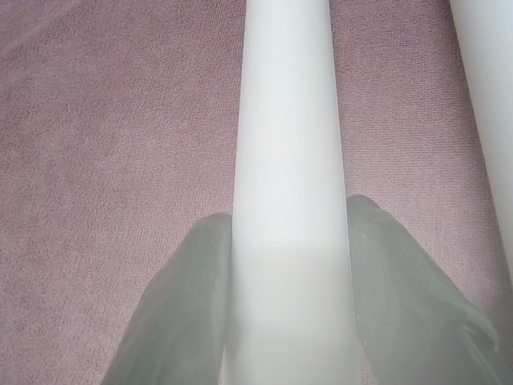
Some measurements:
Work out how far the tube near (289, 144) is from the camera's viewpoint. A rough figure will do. 90 mm
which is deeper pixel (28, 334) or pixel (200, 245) Pixel (28, 334)
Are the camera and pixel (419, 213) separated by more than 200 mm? Nope
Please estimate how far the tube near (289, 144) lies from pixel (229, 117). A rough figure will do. 49 mm
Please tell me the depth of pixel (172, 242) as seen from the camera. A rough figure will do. 121 mm
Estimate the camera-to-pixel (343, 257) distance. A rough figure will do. 79 mm
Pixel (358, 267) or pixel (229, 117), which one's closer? Pixel (358, 267)
